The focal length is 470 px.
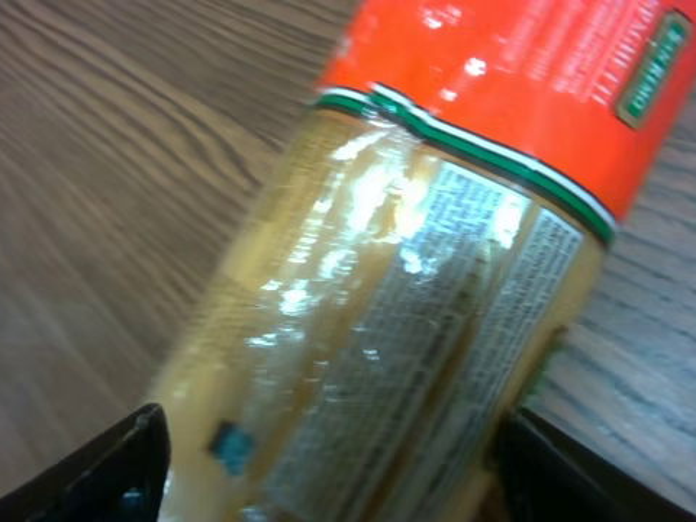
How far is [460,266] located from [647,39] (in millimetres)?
62

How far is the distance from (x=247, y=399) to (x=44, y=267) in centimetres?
13.3

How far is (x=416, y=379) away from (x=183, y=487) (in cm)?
5.2

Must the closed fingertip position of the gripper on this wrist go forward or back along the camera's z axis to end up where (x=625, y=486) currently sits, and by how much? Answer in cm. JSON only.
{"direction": "back", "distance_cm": 3.1}

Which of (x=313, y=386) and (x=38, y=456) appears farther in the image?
(x=38, y=456)

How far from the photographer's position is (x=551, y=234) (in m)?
0.09

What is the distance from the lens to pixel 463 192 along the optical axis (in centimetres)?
9.5

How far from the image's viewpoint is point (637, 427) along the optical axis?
0.350ft

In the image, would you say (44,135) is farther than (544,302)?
Yes

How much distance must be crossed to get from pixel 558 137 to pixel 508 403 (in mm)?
54

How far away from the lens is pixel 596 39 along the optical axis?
98 millimetres

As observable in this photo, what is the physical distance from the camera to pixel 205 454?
9.4cm

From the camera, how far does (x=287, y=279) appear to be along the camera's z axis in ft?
0.33

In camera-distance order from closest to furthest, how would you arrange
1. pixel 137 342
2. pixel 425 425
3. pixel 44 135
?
pixel 425 425 → pixel 137 342 → pixel 44 135

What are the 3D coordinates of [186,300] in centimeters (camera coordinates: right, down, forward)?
(-5.3, 1.3, 15.4)

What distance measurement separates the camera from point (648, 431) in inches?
4.16

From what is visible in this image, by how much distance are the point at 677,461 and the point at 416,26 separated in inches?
4.40

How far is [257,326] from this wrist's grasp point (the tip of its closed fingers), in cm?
2.6

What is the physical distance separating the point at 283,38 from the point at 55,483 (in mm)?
155

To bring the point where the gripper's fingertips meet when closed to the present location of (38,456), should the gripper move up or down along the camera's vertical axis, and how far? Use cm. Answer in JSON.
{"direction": "down", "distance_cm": 3.3}

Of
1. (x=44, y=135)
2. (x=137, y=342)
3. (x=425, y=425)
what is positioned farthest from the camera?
(x=44, y=135)

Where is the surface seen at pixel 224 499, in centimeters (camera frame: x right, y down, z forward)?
(-2.4, 4.7, 9.1)

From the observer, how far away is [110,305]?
163 mm

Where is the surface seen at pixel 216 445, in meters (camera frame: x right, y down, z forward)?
(-0.026, 0.037, 0.093)

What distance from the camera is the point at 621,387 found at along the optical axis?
0.359ft

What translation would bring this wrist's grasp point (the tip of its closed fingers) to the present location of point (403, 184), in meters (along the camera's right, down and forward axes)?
(0.015, -0.050, 0.003)

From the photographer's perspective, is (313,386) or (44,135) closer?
(313,386)
